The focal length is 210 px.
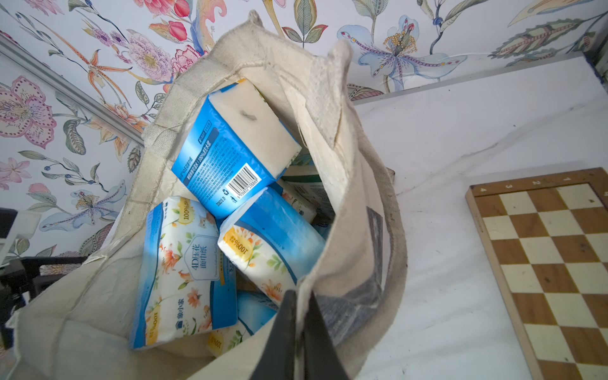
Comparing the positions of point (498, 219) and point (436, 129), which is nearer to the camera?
point (498, 219)

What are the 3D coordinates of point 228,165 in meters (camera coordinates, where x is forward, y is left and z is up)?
(0.196, 0.063, 0.014)

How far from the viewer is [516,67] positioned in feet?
1.21

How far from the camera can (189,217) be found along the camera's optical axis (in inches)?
8.65

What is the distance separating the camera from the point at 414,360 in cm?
25.2

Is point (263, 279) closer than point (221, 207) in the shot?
Yes

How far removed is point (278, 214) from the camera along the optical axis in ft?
0.60

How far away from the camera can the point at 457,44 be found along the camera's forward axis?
15.30 inches

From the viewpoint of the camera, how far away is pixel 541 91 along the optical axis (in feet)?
1.07

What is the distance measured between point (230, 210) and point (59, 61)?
77.6 cm

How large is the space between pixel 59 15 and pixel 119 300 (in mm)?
638

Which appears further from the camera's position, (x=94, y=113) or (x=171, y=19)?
(x=94, y=113)

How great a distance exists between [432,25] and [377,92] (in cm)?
14.1

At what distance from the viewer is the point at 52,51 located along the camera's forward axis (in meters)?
0.56

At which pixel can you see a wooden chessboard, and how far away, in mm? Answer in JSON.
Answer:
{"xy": [542, 263], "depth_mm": 222}

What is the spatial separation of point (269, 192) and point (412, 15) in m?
0.40

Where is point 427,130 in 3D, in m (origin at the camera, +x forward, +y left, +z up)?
(0.376, -0.232, 0.084)

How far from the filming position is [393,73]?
45.2 centimetres
